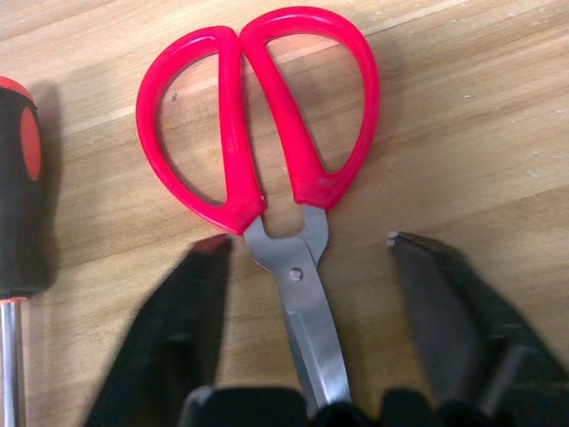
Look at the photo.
depth check: point column 316, row 374 vs point column 329, row 129, which is farther point column 329, row 129
Is point column 214, row 376 more remote from the camera than point column 237, row 248? (Y/N) N
How far is point column 316, row 374 to point column 214, row 376 (centimeters)? Number only. 2.9
